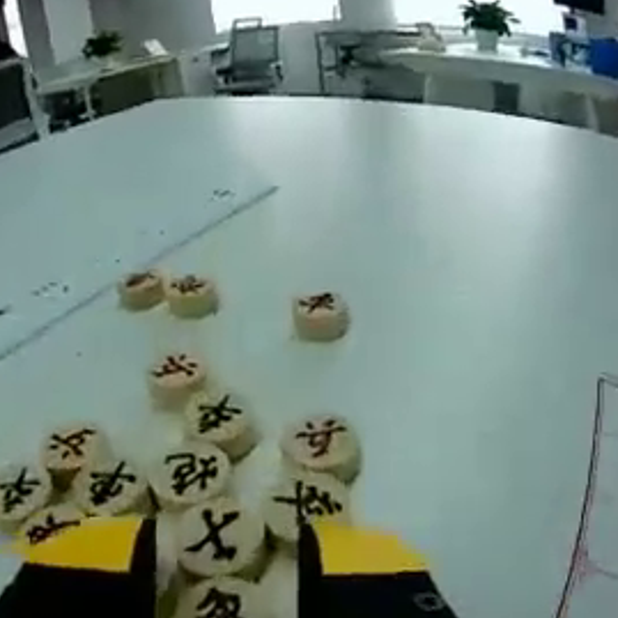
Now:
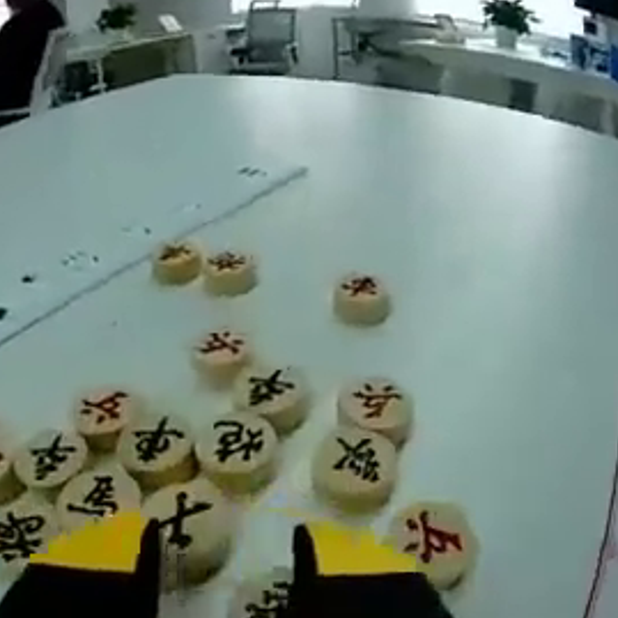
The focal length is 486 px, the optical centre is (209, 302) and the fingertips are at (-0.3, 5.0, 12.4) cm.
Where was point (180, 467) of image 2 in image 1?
[138, 503]
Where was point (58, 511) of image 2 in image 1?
[19, 543]
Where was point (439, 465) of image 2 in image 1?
[392, 487]
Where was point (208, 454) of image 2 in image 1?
[164, 488]
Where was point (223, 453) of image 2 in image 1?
[180, 486]
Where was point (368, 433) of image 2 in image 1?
[313, 472]
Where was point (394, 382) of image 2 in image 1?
[337, 415]
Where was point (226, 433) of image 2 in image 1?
[180, 465]
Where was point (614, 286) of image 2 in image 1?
[591, 282]
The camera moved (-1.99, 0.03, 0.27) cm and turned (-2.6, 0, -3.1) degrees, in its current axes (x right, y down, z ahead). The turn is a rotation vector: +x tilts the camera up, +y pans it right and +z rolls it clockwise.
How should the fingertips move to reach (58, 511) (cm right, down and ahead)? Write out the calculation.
In image 1: (19, 543)
Lens distortion: too large to triangulate
Depth ≈ 14.0 cm
Right of the camera ≈ -4.8 cm
Down from the camera ≈ 6.7 cm
Offset = (right, down, depth) − fingertips = (-4.8, 6.7, 14.0) − (-0.3, 5.0, 12.4) = (-4.5, 1.7, 1.6) cm
Between the fingers? no
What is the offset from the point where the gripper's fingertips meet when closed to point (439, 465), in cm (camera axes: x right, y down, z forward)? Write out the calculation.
In image 1: (392, 487)
Lens distortion: too large to triangulate
Depth ≈ 14.8 cm
Right of the camera ≈ 8.0 cm
Down from the camera ≈ 5.6 cm
Offset = (right, down, depth) − fingertips = (8.0, 5.6, 14.8) − (-0.3, 5.0, 12.4) = (8.3, 0.6, 2.4) cm
Between the fingers? no
